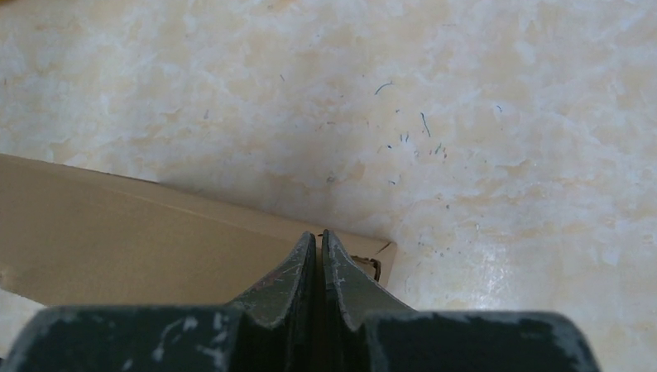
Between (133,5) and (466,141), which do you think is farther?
(133,5)

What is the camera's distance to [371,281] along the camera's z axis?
0.301ft

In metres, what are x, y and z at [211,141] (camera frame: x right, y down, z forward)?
(-0.124, -0.047, 0.377)

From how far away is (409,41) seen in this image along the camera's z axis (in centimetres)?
34.7

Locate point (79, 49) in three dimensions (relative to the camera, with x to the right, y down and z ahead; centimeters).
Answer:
(-30.3, -16.6, 43.0)

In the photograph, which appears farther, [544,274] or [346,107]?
[346,107]

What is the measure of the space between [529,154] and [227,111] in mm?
296

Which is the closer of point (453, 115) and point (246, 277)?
point (246, 277)

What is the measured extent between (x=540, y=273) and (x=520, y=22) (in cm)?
22.6

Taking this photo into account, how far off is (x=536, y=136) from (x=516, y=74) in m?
0.060

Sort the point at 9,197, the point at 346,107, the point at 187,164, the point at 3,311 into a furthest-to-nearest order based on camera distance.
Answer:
the point at 3,311, the point at 187,164, the point at 346,107, the point at 9,197

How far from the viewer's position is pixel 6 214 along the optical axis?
17.8cm

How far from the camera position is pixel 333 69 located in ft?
1.179

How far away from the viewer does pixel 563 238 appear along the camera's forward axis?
298mm

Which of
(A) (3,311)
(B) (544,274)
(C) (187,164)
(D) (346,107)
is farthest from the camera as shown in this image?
(A) (3,311)

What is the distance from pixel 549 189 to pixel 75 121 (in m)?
0.507

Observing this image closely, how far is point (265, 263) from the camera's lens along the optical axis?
6.11 inches

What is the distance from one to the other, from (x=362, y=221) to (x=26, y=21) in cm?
49.5

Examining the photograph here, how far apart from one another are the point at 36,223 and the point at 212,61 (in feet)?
0.871

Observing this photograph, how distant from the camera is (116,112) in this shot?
0.408m

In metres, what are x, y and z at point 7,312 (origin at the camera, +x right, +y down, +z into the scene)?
(-0.368, 0.146, 0.405)

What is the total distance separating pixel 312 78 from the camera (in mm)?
363

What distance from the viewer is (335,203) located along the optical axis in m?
0.342
